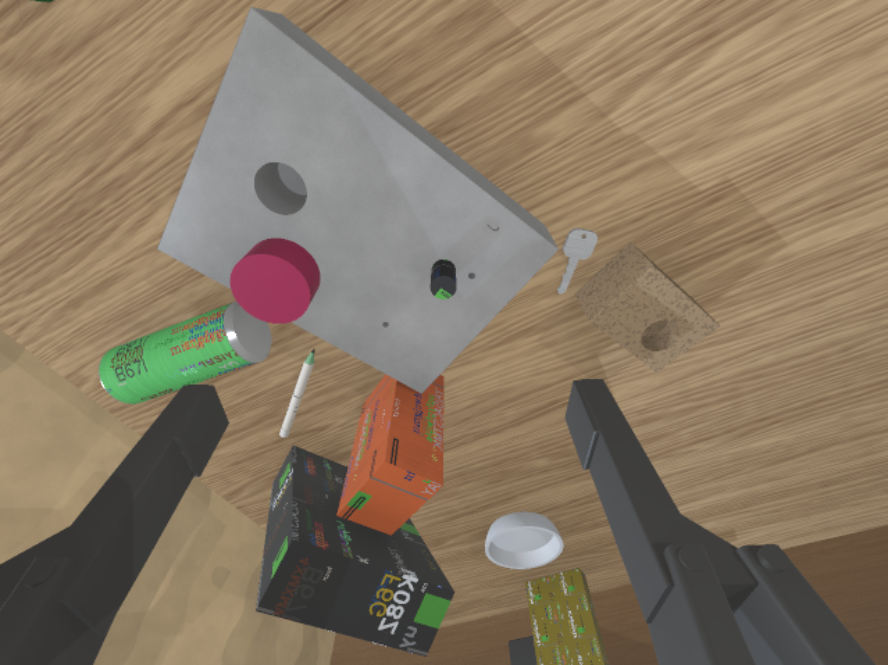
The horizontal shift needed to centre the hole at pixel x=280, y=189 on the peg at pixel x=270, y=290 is 58 mm.
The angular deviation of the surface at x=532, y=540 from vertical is 90°.
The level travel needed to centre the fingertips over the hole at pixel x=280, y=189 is 89 mm.
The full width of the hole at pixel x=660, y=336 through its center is 29 mm.
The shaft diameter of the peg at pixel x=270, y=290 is 50 mm.
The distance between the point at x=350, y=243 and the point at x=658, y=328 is 254 mm.
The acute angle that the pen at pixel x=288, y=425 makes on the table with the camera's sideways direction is 65°.
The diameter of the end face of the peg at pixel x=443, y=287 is 17 mm.
